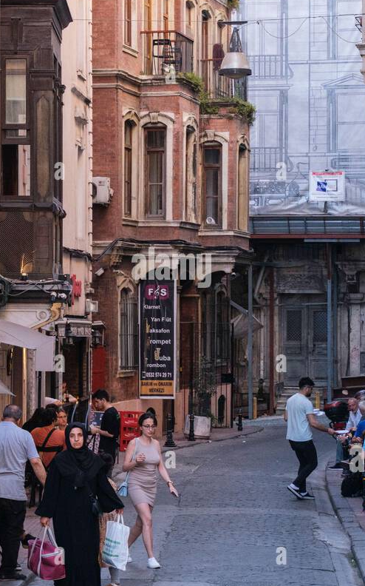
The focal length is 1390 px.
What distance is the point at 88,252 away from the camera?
102 feet

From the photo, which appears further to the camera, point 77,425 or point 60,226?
point 60,226

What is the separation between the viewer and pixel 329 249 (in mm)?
44612

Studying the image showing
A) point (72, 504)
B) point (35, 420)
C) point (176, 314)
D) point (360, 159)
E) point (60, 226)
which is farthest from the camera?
point (360, 159)

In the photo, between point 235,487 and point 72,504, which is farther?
point 235,487

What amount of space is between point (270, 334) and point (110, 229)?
11748 mm

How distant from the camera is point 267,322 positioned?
4605 centimetres

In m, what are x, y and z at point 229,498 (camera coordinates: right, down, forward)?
(0.74, 3.24, 21.92)

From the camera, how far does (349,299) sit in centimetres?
4558

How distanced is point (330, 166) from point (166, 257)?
1084cm

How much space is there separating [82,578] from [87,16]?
66.9 ft

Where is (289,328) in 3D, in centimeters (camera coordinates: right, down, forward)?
(354, 119, 4615)

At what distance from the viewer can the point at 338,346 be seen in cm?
4553

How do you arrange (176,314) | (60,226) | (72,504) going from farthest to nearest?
(176,314)
(60,226)
(72,504)

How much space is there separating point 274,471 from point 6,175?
922 cm

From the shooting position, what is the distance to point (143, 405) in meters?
36.3

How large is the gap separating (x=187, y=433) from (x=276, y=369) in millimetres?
9533

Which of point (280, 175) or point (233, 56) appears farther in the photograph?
point (280, 175)

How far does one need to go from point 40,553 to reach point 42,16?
10.0 meters

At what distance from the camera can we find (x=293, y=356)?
151 feet

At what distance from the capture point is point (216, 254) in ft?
131

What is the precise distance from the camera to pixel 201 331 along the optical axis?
41.2m

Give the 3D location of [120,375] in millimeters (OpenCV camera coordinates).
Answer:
(-1555, 2076, 35006)
